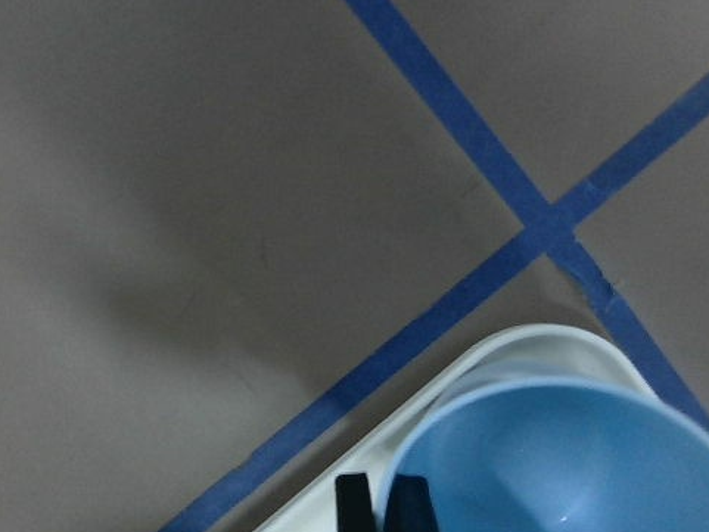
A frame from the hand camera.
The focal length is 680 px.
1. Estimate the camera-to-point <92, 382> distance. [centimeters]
20.0cm
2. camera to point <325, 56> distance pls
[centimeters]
19.4cm
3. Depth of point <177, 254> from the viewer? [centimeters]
19.7cm
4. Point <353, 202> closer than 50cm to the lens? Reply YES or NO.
YES
